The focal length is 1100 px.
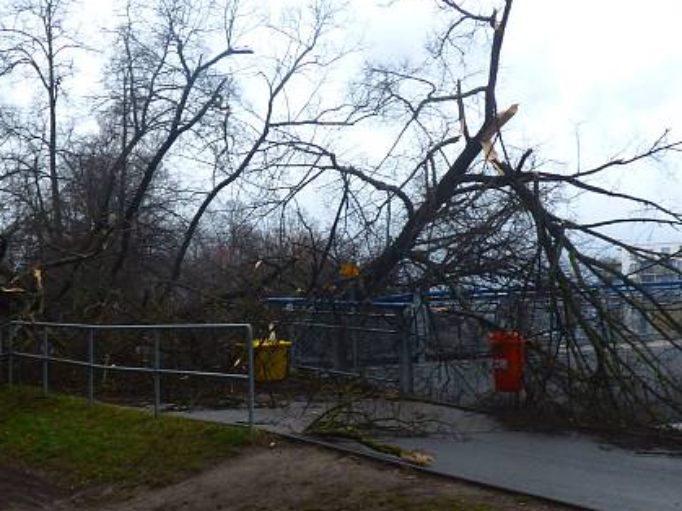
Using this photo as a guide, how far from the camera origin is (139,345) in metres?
16.9

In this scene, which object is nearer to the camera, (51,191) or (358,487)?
(358,487)

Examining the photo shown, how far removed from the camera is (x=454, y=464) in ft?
33.1

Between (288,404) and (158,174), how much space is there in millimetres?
12075

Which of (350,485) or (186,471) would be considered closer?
(350,485)

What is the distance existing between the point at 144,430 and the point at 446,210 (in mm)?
5899

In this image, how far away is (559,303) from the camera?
13693mm

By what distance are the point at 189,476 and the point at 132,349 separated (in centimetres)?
721

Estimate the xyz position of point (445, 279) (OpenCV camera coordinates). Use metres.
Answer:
(1.43, 0.33, 15.33)

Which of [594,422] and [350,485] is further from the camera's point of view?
[594,422]

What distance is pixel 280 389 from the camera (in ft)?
51.9

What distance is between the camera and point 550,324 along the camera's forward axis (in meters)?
13.8

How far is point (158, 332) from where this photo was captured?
45.3ft

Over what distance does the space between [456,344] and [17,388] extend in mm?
7671

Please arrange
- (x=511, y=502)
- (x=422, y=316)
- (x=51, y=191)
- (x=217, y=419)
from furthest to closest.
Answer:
(x=51, y=191), (x=422, y=316), (x=217, y=419), (x=511, y=502)

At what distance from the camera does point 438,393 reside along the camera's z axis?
16.0 m

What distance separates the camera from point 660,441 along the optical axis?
12.2m

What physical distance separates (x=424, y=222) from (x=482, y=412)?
3060 mm

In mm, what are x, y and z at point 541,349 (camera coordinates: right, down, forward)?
(2484, 1171, 13834)

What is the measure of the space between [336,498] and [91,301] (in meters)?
13.5

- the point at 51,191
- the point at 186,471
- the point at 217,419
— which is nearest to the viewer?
the point at 186,471

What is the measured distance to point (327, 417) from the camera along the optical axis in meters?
11.3

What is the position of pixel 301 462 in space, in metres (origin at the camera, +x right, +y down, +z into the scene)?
(-0.35, 1.86, 9.75)
